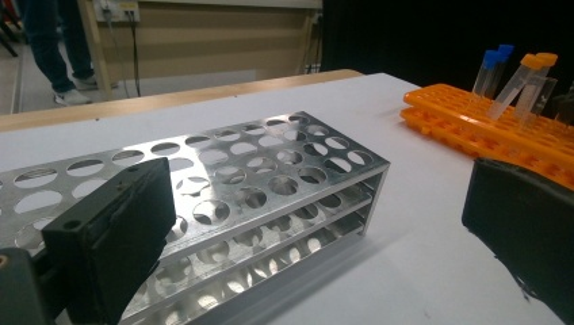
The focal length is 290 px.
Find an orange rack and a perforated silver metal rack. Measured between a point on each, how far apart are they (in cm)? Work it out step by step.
Orange rack: at (447, 117), depth ≈ 38.9 cm
Perforated silver metal rack: at (278, 180), depth ≈ 18.0 cm
Offset in the image plane ≈ 23.2 cm
Depth offset = 38.9 - 18.0 = 20.9 cm
Straight-line distance = √(offset in the image plane² + depth offset²) = √(23.2² + 20.9²) = 31.2 cm
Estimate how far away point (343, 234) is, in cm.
22.6
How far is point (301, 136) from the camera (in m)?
0.23
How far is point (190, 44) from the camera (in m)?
1.50
